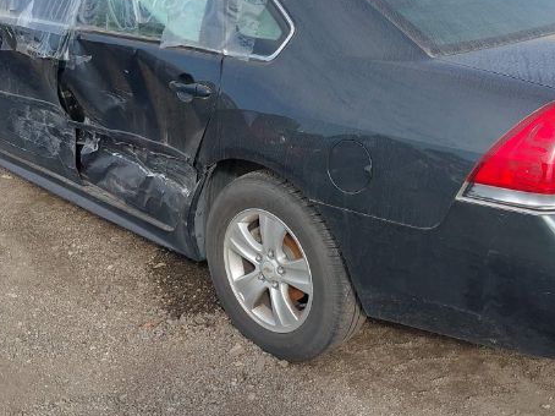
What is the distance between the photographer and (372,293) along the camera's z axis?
9.16 feet

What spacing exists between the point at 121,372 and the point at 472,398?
1.28m

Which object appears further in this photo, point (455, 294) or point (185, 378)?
point (185, 378)

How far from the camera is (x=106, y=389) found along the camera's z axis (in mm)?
3093

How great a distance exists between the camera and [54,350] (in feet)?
11.0

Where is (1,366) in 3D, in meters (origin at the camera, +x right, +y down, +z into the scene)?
(-1.03, 0.59, 3.24)

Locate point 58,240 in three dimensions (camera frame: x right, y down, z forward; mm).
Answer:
(-1095, 158, 4271)

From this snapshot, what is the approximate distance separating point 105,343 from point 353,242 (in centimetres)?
120

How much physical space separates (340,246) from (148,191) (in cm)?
108

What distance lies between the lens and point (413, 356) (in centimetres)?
323

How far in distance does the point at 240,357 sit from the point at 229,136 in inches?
33.7

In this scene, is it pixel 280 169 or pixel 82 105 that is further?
pixel 82 105

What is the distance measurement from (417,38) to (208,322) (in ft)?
4.88

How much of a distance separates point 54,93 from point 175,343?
1.34 meters

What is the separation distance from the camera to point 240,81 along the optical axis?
9.87ft

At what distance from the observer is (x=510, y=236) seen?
7.88 feet

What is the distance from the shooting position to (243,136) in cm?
298

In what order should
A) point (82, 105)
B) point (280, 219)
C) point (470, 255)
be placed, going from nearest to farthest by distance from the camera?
point (470, 255), point (280, 219), point (82, 105)

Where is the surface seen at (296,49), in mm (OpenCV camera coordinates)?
(66, -548, 2878)

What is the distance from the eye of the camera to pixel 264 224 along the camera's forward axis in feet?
10.00

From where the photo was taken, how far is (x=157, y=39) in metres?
3.38

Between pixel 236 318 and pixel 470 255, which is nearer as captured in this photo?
pixel 470 255

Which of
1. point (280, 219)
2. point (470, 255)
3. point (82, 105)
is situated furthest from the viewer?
point (82, 105)
